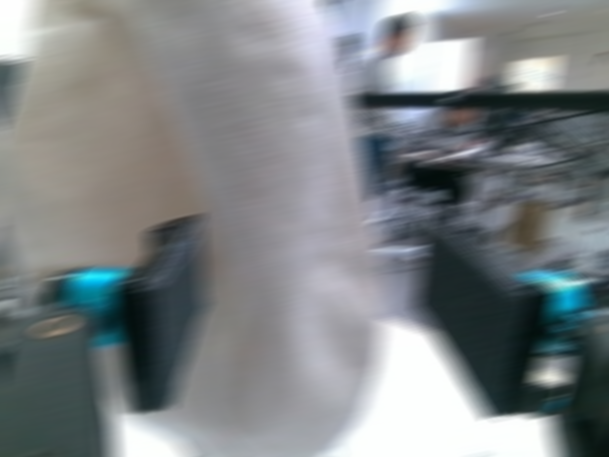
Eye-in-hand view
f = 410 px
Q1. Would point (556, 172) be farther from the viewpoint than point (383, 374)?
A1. Yes

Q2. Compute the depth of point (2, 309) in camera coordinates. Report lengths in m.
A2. Around 1.77 metres

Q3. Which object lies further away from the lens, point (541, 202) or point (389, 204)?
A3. Point (389, 204)

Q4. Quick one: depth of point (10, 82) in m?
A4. Around 1.52 metres

